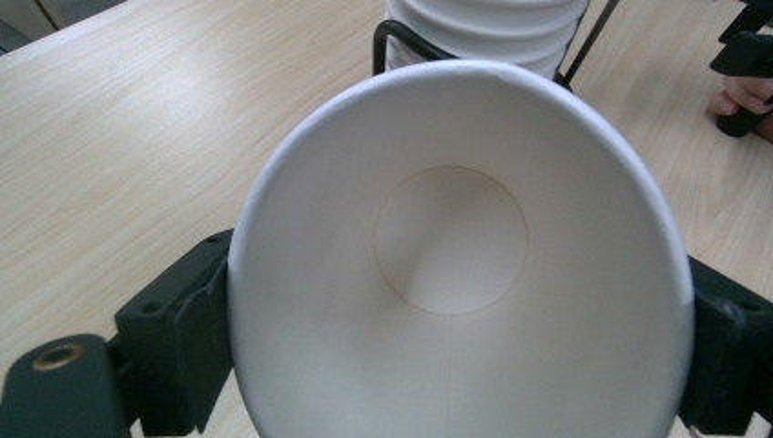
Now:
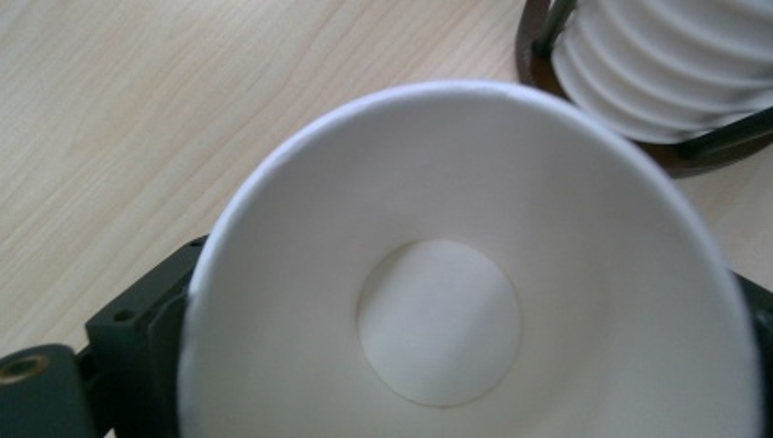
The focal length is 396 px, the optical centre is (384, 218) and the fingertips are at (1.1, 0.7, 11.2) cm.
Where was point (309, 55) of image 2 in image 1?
[241, 162]
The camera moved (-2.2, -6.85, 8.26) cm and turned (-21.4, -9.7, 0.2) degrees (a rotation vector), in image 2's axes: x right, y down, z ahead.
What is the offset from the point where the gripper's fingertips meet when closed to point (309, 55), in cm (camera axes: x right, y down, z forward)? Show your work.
Match in image 1: (241, 162)
Lens distortion: small
Corrected for the turn = (241, 162) rotated by (21.4, 9.7, -0.2) degrees = (300, 2)
Shift in y = 2 - 55 = -53 px
Pixels from centre = 2 - 218 = -216 px
Depth = (focal length × move down - pixels from centre × move ahead) / shift = (396 × (-6.85) - (-216) × 8.26) / (-53) = (-2712.6 - (-1784.16)) / (-53) = -928.44 / (-53) = 17.5 cm
Right of the camera = (x - centre x) × depth / focal length = (309 - 384) × 17.5 / 396 = -3.3 cm
Down from the camera = (y - centre y) × depth / focal length = (55 - 218) × 17.5 / 396 = -7.2 cm
From the fingertips = (right, down, depth) - fingertips = (-3.3, -7.2, 17.5) - (1.1, 0.7, 11.2) = (-4.4, -7.9, 6.3) cm
Between the fingers? no
